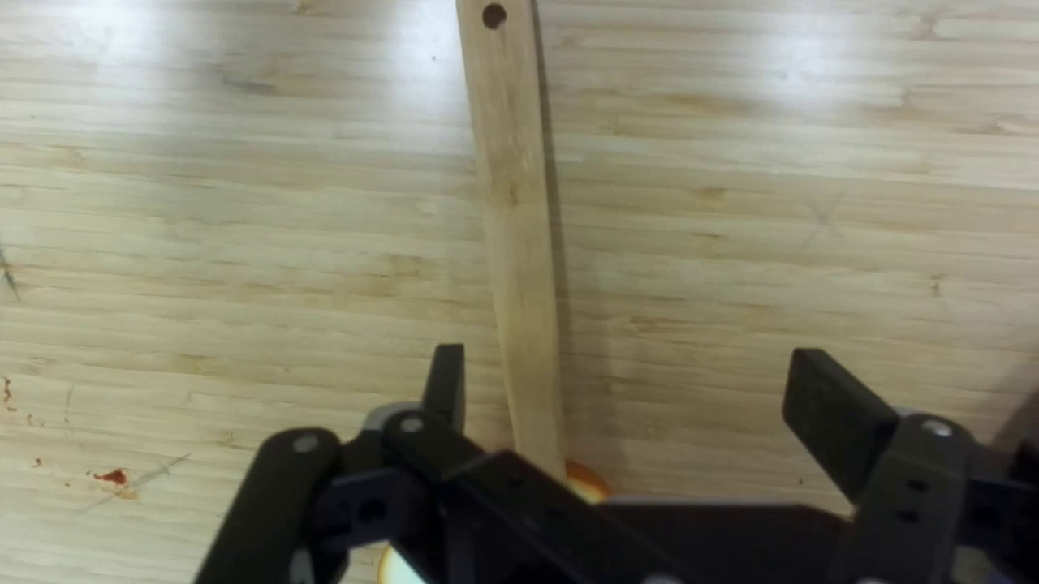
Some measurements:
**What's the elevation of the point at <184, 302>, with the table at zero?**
Measured up from the table, the point at <184, 302> is at 0.0 cm.

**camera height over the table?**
The camera is 20.9 cm above the table.

